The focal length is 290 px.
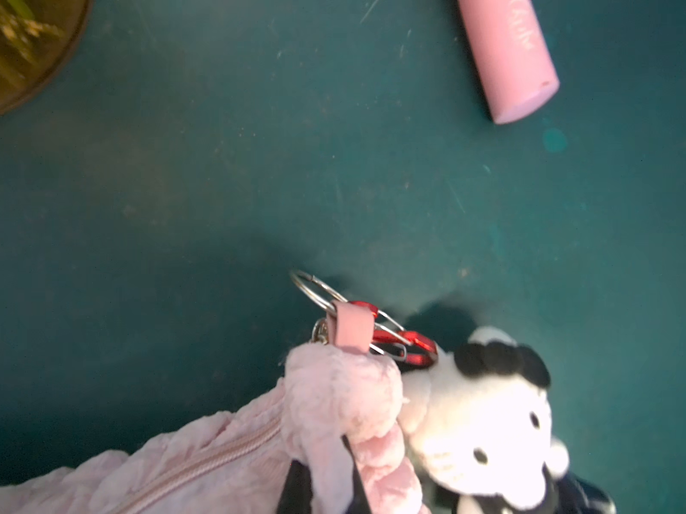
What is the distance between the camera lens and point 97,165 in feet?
0.423

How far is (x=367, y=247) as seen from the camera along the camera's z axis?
0.141 m

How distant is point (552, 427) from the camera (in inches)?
5.89

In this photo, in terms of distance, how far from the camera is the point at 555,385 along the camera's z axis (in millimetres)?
150

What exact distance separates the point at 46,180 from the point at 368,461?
17.5 centimetres

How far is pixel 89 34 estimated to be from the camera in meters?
0.131

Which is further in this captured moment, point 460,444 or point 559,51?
point 559,51

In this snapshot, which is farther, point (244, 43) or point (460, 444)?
point (244, 43)

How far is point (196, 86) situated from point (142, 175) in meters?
0.046

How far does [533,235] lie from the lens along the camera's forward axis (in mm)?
151

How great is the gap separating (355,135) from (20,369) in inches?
7.35

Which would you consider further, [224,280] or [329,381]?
[224,280]

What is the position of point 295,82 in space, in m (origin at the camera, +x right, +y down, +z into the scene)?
(-0.023, -0.076, 0.141)

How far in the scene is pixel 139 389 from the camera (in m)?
0.127

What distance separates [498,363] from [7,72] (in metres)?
0.223

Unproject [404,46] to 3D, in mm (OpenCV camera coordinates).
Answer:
(29, -93, 147)

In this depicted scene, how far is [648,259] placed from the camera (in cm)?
15.8
